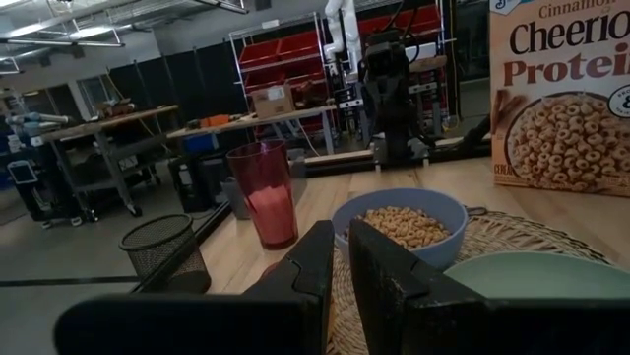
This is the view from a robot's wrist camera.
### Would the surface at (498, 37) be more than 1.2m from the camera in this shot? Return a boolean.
false

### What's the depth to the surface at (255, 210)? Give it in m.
0.49

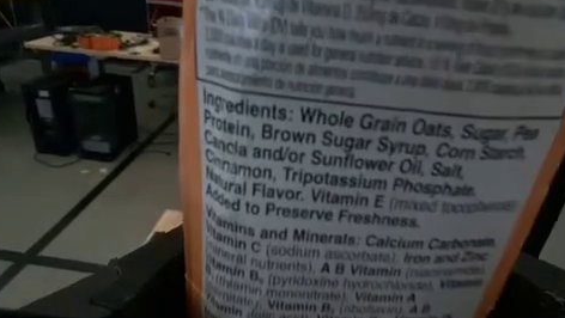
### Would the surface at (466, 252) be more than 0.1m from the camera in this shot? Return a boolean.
false

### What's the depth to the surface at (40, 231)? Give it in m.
2.24

